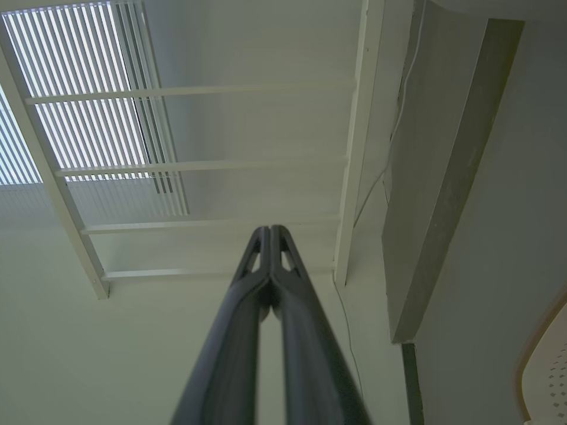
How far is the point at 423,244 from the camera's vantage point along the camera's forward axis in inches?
31.07

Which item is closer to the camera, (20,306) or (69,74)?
(69,74)

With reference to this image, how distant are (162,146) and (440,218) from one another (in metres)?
0.76

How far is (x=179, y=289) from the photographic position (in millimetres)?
999

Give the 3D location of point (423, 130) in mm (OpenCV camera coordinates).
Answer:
(358, -211, 766)

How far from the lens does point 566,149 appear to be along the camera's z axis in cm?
47.6

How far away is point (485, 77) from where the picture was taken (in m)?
0.57

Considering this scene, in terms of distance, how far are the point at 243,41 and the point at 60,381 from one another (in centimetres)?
121.0

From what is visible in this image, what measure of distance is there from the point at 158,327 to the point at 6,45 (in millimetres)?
877

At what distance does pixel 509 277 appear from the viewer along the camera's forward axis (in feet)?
1.98

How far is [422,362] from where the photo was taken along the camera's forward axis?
95.8 centimetres

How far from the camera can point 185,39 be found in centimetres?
71.2

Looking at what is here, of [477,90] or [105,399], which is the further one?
[105,399]

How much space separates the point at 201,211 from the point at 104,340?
1.794 feet

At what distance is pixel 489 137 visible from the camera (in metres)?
0.64

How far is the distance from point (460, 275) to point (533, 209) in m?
0.27

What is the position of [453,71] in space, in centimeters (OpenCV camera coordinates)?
(36.0, -29.9, 63.1)

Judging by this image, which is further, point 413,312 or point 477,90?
point 413,312

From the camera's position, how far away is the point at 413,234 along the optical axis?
0.84 m

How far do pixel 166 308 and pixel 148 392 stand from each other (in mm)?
266

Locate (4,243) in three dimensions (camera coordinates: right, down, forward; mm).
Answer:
(-1032, 116, 984)
